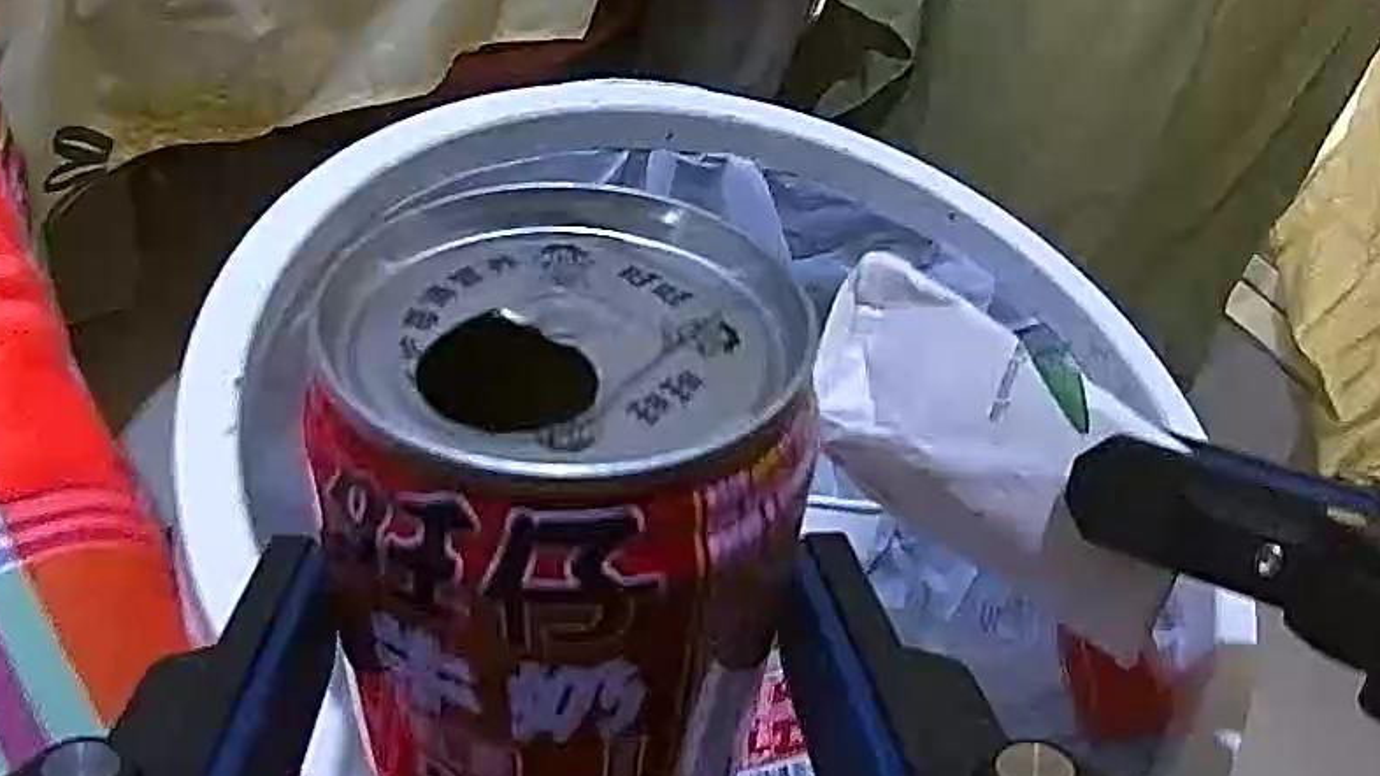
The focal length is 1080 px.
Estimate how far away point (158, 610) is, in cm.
16.9
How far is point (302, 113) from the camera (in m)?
0.680
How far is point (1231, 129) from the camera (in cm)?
83.6
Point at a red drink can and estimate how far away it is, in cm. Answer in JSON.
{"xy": [562, 438], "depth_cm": 8.6}
